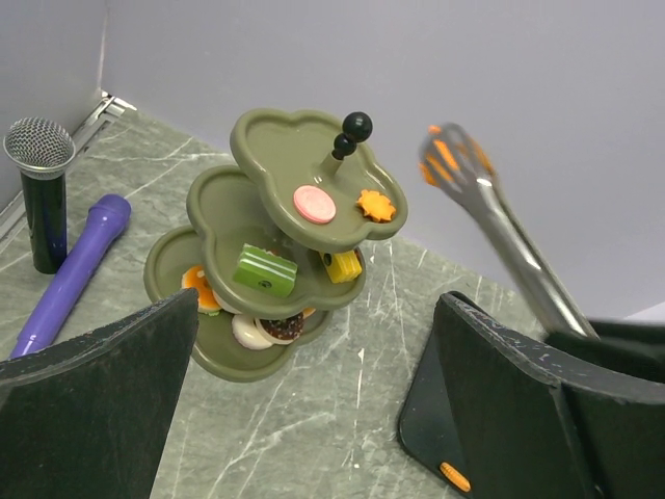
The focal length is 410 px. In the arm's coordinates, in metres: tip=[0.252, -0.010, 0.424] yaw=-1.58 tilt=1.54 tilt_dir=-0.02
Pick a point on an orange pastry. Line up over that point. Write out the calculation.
Orange pastry: pixel (213, 307)
Going straight down, the gripper lands at: (148, 471)
Gap right in the picture ≈ 0.025 m
Gap up in the picture ≈ 0.194 m
Picture right, in the arm's axes = (cos(yaw), sin(yaw)) = (cos(-1.58), sin(-1.58)) = (-0.009, -1.000)
Picture up, in the arm's axes = (-sin(yaw), cos(yaw)) = (1.000, -0.009)
Move = gap right · picture right + gap up · picture up = 0.025 · (-0.009, -1.000) + 0.194 · (1.000, -0.009) = (0.194, -0.027) m
Target = tip + move = (0.252, -0.010) + (0.194, -0.027) = (0.446, -0.037) m
Distance to move = √(0.194² + (-0.027)²) = 0.196 m
Lined up to begin with (within 0.02 m)? 0.196 ≥ 0.02, so no
